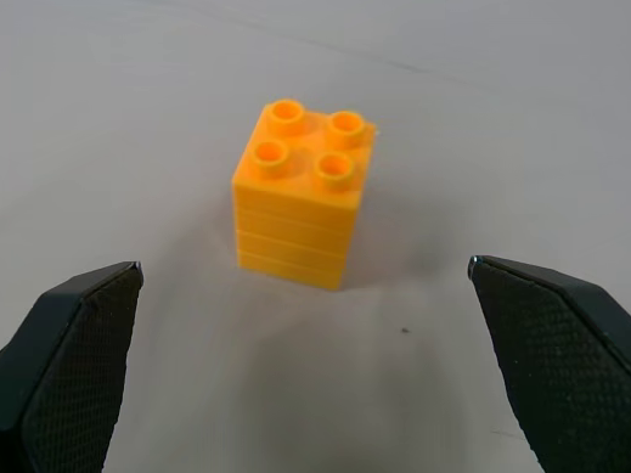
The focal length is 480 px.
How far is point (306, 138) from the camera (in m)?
0.131
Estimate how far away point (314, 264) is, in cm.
13.9
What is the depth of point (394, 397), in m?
0.126
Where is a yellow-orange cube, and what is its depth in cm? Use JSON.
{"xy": [303, 195], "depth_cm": 12.0}
